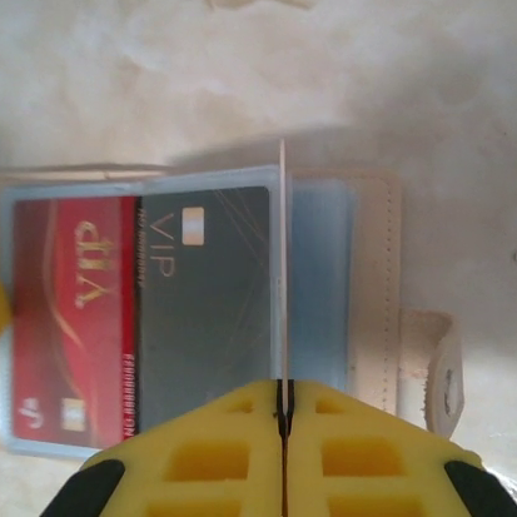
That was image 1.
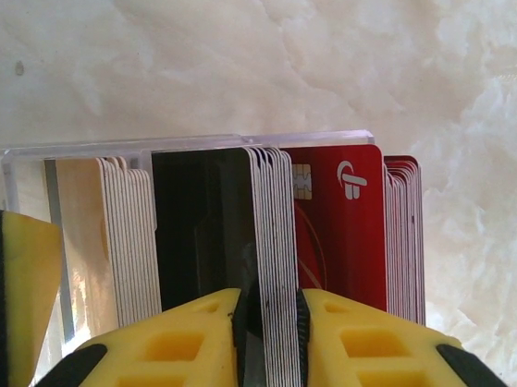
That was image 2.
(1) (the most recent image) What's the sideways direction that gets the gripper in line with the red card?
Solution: Right.
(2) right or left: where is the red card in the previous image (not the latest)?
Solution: Left.
